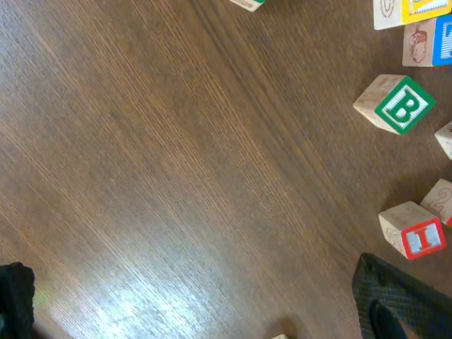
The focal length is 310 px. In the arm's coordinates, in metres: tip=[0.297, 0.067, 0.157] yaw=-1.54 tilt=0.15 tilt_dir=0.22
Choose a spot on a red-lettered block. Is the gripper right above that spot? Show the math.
Red-lettered block: pixel (450, 201)
Going straight down, the gripper lands at: (189, 150)
Gap right in the picture ≈ 0.208 m
Gap up in the picture ≈ -0.033 m
Picture right, in the arm's axes = (cos(yaw), sin(yaw)) = (cos(-1.54), sin(-1.54)) = (0.031, -1.000)
Picture up, in the arm's axes = (-sin(yaw), cos(yaw)) = (1.000, 0.031)
Move = gap right · picture right + gap up · picture up = 0.208 · (0.031, -1.000) + (-0.033) · (1.000, 0.031) = (-0.027, -0.209) m
Goal = tip + move = (0.297, 0.067) + (-0.027, -0.209) = (0.270, -0.142) m
Distance to move = √((-0.027)² + (-0.209)²) = 0.211 m
Lined up (within 0.02 m)? 0.211 ≥ 0.02, so no
